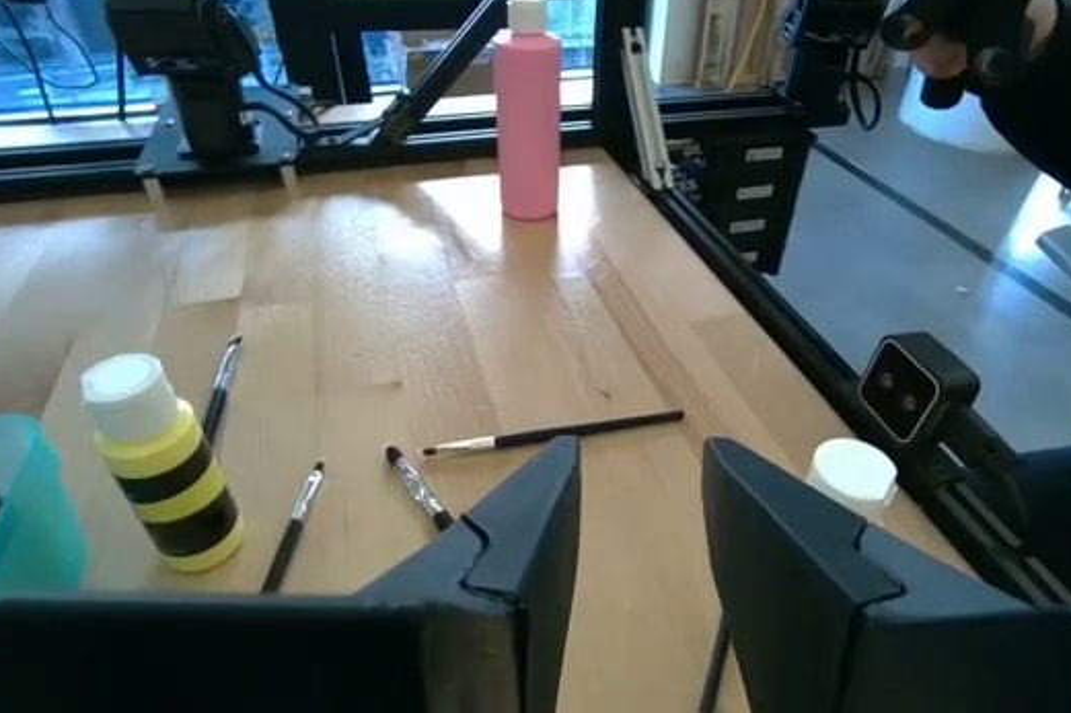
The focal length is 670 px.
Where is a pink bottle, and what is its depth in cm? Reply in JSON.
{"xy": [527, 48], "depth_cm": 46.4}
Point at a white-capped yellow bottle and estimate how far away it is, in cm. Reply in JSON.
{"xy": [153, 446], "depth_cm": 24.4}
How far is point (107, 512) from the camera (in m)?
0.31
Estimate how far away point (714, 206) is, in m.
0.75
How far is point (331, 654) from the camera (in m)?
0.04
